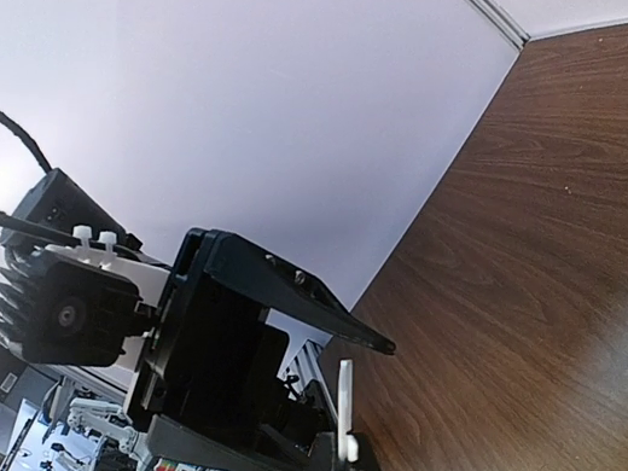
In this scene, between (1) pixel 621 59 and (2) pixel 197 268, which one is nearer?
(2) pixel 197 268

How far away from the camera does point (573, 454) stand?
242 mm

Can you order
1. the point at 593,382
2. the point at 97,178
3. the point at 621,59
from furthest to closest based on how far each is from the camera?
the point at 97,178 > the point at 621,59 > the point at 593,382

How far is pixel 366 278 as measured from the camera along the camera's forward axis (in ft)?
2.424

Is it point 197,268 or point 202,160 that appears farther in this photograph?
point 202,160

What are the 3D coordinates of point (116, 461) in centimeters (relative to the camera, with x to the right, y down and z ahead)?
(-183.3, 206.7, 307.3)

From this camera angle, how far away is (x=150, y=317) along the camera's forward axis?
178 millimetres

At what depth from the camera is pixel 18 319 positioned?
0.346 ft

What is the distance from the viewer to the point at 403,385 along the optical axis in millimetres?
471

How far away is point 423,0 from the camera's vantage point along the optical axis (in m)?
0.661

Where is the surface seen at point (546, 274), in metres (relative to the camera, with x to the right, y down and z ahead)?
(0.235, 0.040, 0.369)

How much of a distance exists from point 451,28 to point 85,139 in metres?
0.685

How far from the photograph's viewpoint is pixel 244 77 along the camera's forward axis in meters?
0.634

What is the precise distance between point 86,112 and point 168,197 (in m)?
0.207

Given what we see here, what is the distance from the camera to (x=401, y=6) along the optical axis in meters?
0.656

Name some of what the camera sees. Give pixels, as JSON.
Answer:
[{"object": "plate", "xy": [343, 408]}]

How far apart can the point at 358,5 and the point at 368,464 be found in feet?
2.390

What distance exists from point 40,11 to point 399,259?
2.493ft
